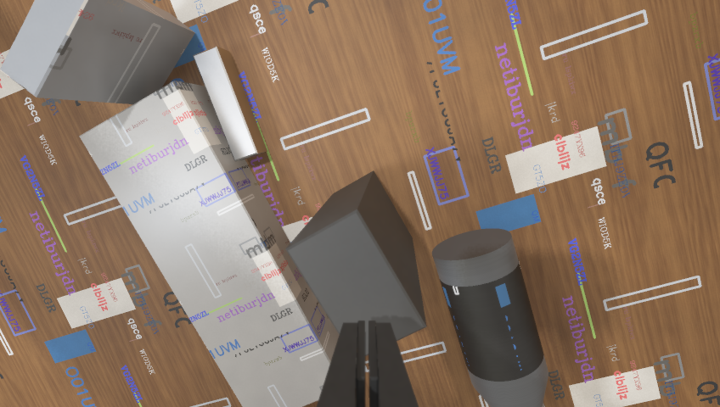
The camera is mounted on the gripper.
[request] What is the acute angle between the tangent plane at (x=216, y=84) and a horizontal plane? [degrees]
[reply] 0°
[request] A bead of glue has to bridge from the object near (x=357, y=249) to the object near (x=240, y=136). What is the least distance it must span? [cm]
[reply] 4.7 centimetres
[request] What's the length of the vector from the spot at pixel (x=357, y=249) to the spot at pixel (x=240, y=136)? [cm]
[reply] 12.3 centimetres
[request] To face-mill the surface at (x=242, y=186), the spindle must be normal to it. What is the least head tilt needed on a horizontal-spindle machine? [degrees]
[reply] 0°
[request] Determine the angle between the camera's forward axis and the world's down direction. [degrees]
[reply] 12°
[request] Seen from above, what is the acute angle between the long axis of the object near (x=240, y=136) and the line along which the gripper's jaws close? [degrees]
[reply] 72°
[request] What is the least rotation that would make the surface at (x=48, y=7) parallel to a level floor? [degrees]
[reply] 0°
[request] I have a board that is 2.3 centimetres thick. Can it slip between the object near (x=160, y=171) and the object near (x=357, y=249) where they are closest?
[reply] yes
